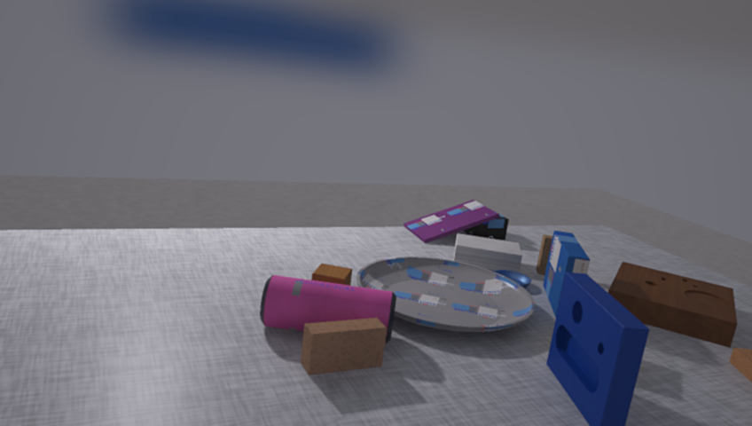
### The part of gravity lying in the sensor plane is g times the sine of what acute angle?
About 75 deg.

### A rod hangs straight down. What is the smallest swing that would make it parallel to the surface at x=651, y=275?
About 90 deg.

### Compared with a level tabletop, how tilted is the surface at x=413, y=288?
About 0 deg.

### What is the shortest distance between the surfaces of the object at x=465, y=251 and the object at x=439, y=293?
About 0.05 m.

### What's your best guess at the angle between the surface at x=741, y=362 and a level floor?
About 89 deg.

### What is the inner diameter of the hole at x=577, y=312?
About 0.02 m.

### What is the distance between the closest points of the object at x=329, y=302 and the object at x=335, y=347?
About 0.01 m.

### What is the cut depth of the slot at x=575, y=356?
About 0.01 m.

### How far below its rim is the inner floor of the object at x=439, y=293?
About 0.02 m.

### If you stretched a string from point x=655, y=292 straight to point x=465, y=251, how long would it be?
About 0.26 m.

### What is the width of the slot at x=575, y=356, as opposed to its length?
About 0.03 m.

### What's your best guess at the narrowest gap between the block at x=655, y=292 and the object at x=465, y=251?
About 0.13 m.

